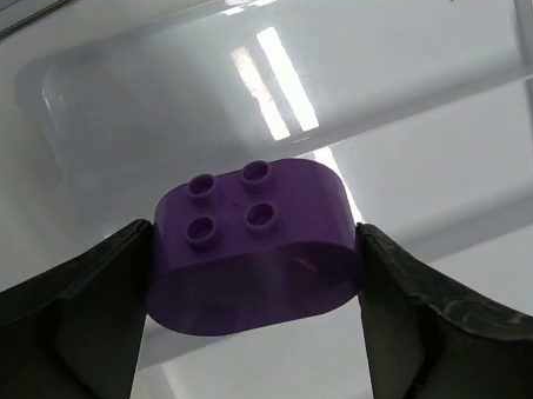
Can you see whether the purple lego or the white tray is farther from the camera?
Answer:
the white tray
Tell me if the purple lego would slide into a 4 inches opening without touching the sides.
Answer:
yes
